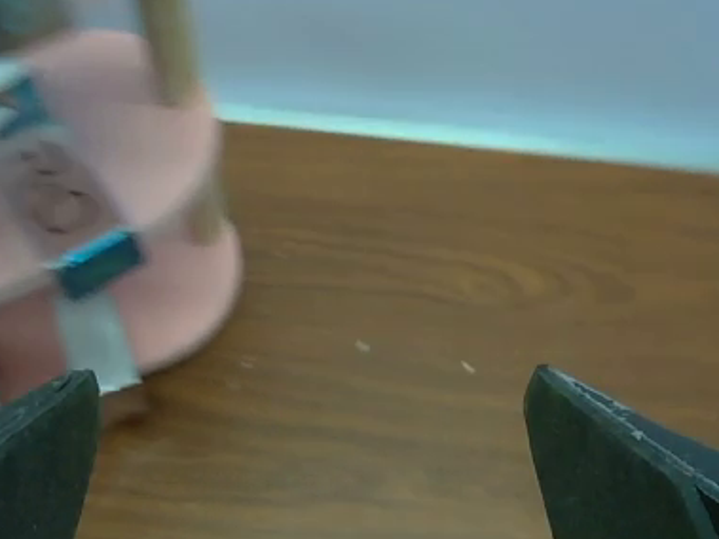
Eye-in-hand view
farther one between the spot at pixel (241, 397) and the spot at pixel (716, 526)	The spot at pixel (241, 397)
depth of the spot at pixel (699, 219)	69.5 centimeters
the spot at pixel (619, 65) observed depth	67.8 centimeters
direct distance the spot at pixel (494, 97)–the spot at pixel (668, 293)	24.0 centimeters
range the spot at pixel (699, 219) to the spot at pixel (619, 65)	15.7 centimeters
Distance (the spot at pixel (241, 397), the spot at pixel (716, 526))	51.9 centimeters
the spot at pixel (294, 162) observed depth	70.2 centimeters
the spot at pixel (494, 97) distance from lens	72.4 centimeters
